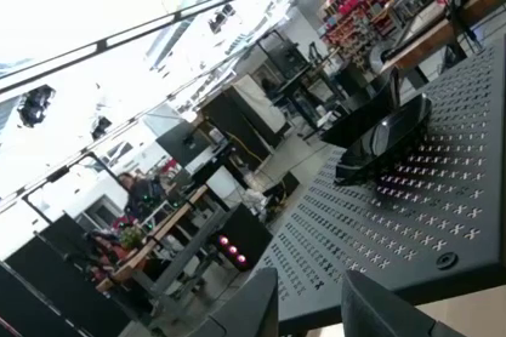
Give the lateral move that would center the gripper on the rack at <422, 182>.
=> 8cm right, roughly.
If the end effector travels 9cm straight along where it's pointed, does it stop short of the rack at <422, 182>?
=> Yep.
